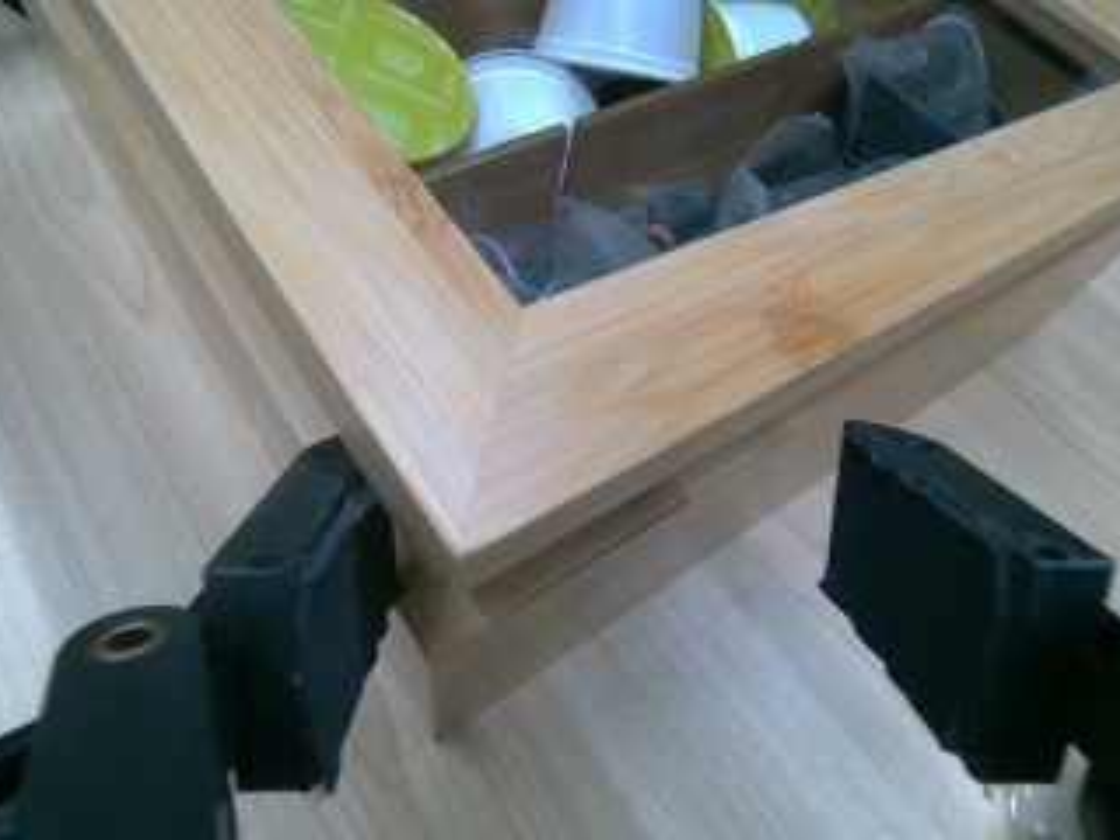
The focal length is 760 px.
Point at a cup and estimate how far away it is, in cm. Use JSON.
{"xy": [624, 36], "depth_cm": 19.2}
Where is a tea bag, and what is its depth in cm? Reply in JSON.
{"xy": [918, 75], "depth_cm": 19.0}
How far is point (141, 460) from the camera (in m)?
0.186
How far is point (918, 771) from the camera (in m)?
0.173
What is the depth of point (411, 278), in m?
0.086
